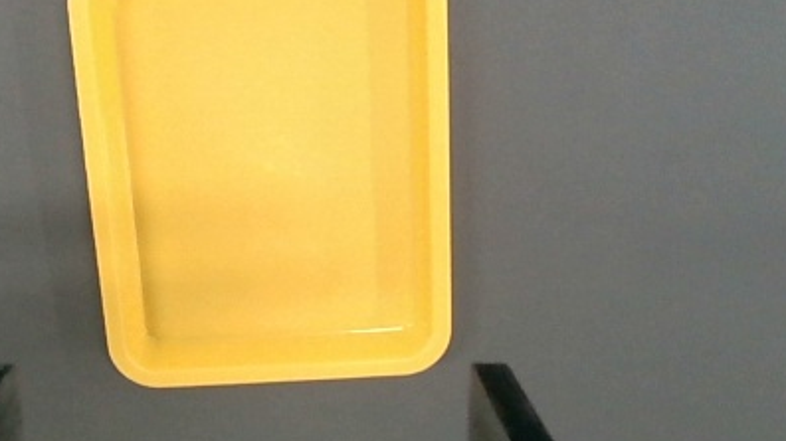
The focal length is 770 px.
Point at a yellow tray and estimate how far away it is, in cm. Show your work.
Pixel: (266, 163)
Opposite edges: (86, 173), (448, 153)
Apparent size = sqrt((448 - 86)**2 + (173 - 153)**2) = 363 px
Real size ~ 26.5 cm
Depth = focal length * real size / apparent size = 770 * 26.5 / 363 = 56.2 cm
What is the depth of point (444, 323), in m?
0.587
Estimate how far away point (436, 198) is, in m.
0.567
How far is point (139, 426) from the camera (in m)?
0.636
